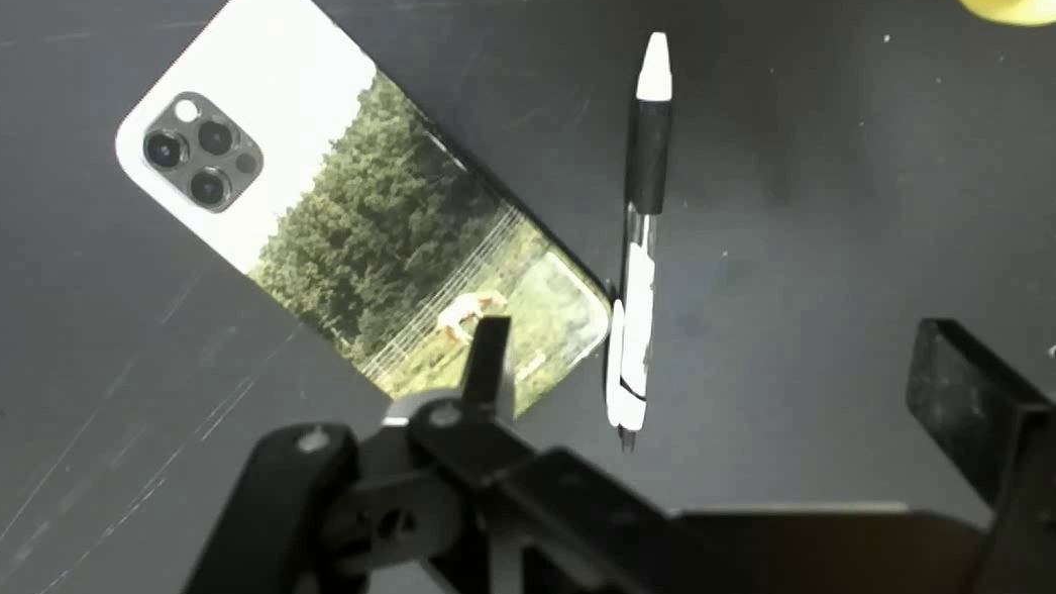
Input: open gripper how much for the phone near x=373, y=194 (centimeters)? No need to be exact.
Output: Approx. 7 centimetres
Input: What would the phone near x=373, y=194 measure tip to tip (centimeters)? No need to be exact.
Output: Approx. 15 centimetres
Input: distance camera the phone near x=373, y=194
(Unit: centimeters) No need to be exact.
Output: Approx. 22 centimetres
